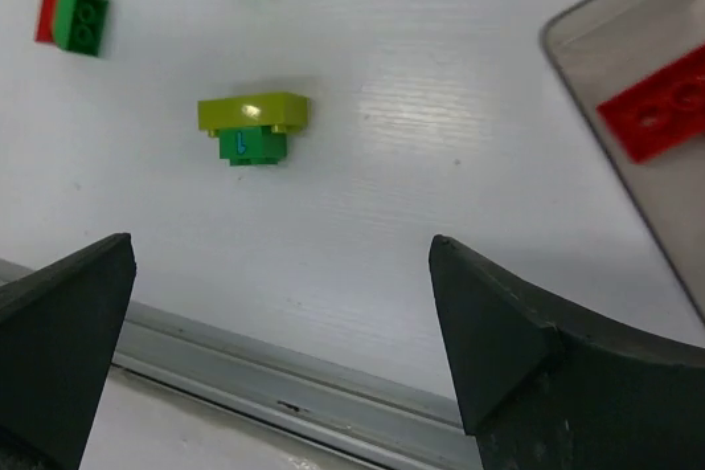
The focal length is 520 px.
Looking down the gripper's axis, the fingertips are behind the red brick at pixel (x=658, y=106) by 9.0 cm.
Looking down the gripper's axis, the fingertips are behind the metal rail at pixel (x=263, y=351) by 6.0 cm.
From the hand's current position, the red brick at pixel (x=658, y=106) is to the right.
With the gripper as reference, the metal rail at pixel (x=263, y=351) sits to the left.
